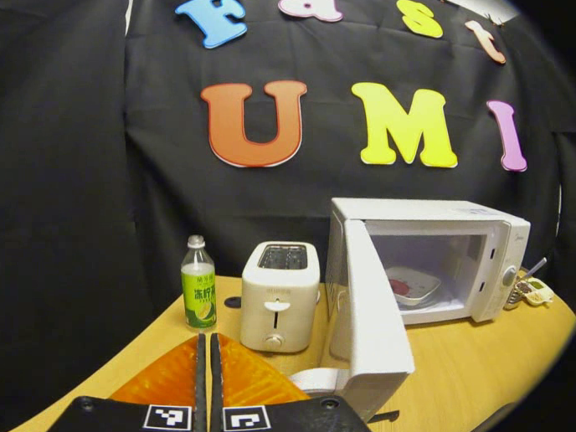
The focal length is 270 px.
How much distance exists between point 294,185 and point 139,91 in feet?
1.814

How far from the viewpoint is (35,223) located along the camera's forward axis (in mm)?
396

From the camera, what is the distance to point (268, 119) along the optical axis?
0.683 meters

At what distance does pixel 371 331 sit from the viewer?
133mm

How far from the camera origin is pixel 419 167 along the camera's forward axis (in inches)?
28.04

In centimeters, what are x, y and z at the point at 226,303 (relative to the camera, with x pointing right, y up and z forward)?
(-12.5, -21.5, 53.7)

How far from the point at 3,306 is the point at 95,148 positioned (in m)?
0.516

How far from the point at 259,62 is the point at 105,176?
22.43 inches

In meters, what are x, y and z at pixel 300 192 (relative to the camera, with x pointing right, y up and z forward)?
(0.034, 0.069, 0.708)

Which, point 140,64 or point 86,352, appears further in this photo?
point 140,64

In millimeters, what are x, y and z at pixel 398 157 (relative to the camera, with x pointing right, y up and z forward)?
(325, 183, 710)

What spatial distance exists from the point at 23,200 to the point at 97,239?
0.233 m

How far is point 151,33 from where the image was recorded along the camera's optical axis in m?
0.610

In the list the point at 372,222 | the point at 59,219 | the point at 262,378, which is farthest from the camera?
the point at 59,219

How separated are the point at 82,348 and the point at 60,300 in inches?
7.60

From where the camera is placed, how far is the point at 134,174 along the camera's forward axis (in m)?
0.656

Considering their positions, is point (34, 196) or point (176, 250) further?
point (176, 250)

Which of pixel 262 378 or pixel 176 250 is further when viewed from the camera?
pixel 176 250

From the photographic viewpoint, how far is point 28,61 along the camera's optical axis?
290 mm

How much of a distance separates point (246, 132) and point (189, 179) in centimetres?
21.3

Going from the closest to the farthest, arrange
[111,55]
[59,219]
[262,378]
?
[262,378], [59,219], [111,55]

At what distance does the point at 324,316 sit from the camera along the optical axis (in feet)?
1.634

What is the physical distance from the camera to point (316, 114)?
68.7 centimetres
